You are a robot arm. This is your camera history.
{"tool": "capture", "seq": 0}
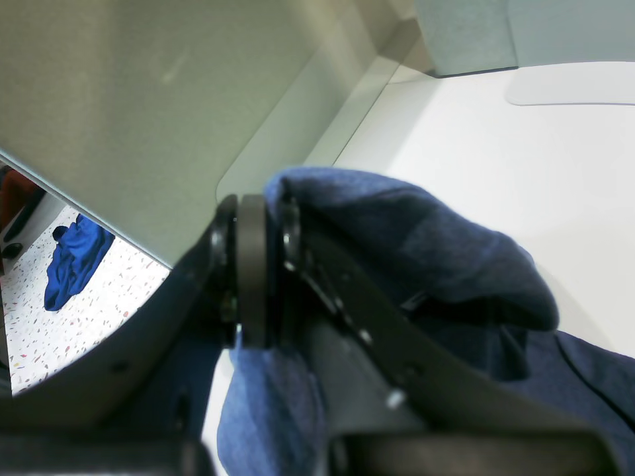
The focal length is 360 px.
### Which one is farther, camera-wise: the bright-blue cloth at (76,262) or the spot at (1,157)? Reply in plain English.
Checking the bright-blue cloth at (76,262) against the spot at (1,157), the farther from the camera turns out to be the bright-blue cloth at (76,262).

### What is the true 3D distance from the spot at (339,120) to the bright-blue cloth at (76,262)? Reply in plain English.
The actual distance between the spot at (339,120) and the bright-blue cloth at (76,262) is close to 62cm.

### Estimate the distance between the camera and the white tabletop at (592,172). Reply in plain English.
The camera is separated from the white tabletop at (592,172) by 34cm.

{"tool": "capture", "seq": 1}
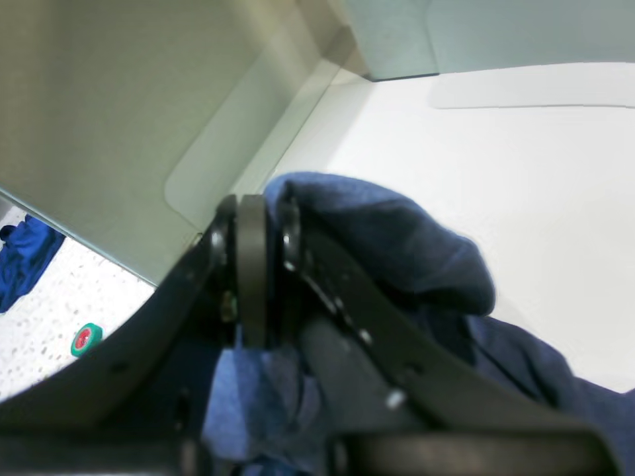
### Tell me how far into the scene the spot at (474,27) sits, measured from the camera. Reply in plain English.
The spot at (474,27) appears at a camera distance of 38cm.

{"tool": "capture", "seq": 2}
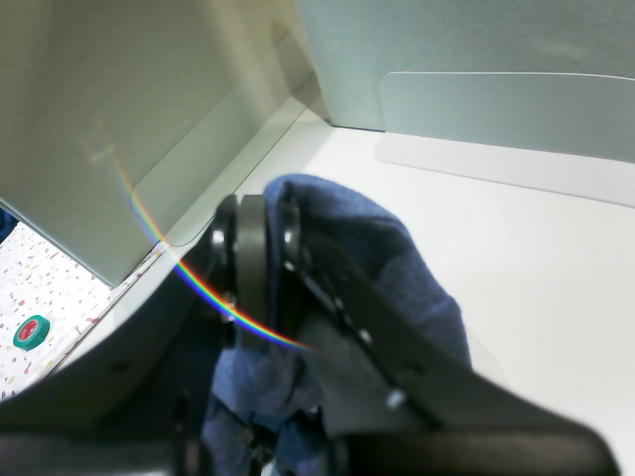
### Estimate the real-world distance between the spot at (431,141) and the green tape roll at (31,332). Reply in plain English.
The spot at (431,141) and the green tape roll at (31,332) are 63cm apart.

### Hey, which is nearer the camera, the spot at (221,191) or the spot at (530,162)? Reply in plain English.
Between the spot at (221,191) and the spot at (530,162), the one closer to the camera is the spot at (530,162).

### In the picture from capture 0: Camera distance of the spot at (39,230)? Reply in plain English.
The spot at (39,230) has a depth from the camera of 109cm.

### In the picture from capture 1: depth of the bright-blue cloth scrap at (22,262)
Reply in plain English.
Along the camera's viewing axis, the bright-blue cloth scrap at (22,262) is 70cm out.

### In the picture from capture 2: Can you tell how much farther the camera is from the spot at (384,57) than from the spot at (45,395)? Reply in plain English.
Subtracting the depth of the spot at (45,395) from that of the spot at (384,57) gives 39cm.

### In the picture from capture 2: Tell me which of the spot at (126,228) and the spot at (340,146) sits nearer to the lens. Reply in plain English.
Comparing the spot at (126,228) with the spot at (340,146), the nearer to the camera is the spot at (126,228).

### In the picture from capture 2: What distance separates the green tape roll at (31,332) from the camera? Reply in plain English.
Measured from the camera, the green tape roll at (31,332) is 49cm away.

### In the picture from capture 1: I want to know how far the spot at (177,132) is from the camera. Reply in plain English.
The spot at (177,132) sits 44cm from the camera.

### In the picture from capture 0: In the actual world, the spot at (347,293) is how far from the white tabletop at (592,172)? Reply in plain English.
Measured point to point, the spot at (347,293) and the white tabletop at (592,172) are 35cm apart.

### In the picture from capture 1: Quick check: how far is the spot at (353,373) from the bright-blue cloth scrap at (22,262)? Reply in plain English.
Between the spot at (353,373) and the bright-blue cloth scrap at (22,262), the distance is 88cm.

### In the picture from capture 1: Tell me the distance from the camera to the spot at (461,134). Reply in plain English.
The photo places the spot at (461,134) at a depth of 41cm.

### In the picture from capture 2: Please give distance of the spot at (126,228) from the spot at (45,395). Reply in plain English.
The actual distance between the spot at (126,228) and the spot at (45,395) is close to 49cm.

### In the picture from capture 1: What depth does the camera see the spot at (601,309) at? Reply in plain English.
In camera coordinates, the spot at (601,309) has a depth of 27cm.

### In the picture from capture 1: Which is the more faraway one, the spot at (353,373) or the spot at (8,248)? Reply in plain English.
Looking at the spot at (353,373) and the spot at (8,248), the one further back is the spot at (8,248).

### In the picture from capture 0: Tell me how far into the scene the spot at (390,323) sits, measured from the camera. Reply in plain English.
From where the picture was taken, the spot at (390,323) is about 7cm away.

